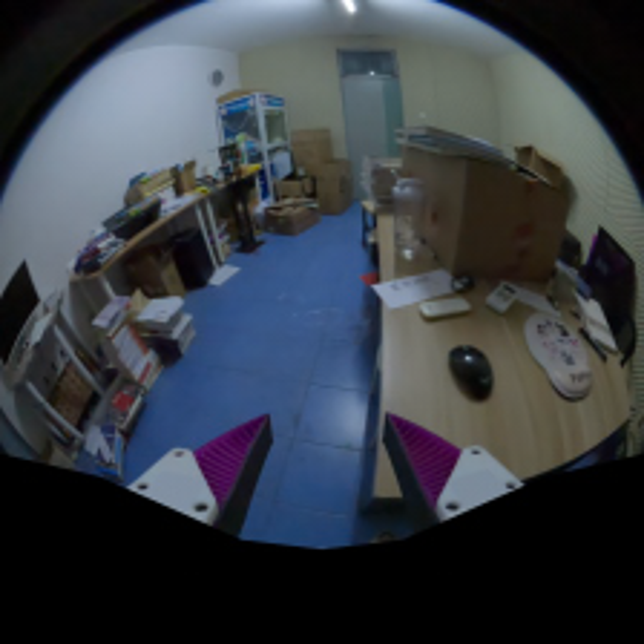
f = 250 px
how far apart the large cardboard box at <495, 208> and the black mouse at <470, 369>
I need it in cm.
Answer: 38.9 centimeters.
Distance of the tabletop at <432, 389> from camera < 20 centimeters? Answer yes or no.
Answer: No.
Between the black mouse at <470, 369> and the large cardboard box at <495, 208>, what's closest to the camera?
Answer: The black mouse.
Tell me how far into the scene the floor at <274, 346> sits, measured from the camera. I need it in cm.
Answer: 144.6 centimeters.
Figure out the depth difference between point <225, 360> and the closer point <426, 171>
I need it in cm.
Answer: 80.5 centimeters.
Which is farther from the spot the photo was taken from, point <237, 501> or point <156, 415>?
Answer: Point <156, 415>.
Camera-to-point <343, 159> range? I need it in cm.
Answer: 310.1 centimeters.
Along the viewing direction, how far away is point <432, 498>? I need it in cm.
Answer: 6.9 centimeters.
